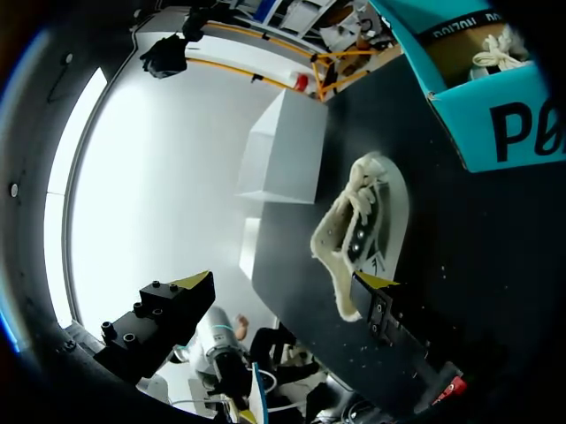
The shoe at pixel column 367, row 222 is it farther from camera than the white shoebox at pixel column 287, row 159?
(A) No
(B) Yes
(A)
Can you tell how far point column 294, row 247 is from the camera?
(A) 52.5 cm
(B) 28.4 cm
(A)
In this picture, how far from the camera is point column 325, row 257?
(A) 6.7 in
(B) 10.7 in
(B)
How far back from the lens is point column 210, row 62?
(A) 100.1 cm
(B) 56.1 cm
(A)
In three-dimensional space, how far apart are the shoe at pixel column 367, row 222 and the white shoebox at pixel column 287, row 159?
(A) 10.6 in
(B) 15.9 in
(A)
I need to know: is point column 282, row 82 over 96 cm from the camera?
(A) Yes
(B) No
(A)
